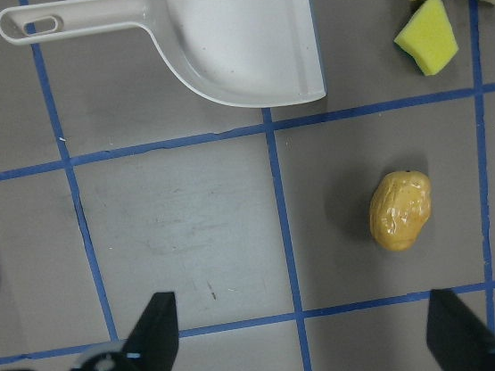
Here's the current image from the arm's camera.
true width of the golden-brown potato at pixel (x=400, y=209) (centimetres) = 6.5
the cream-white dustpan at pixel (x=237, y=47) camera distance (centimetres) = 44.1
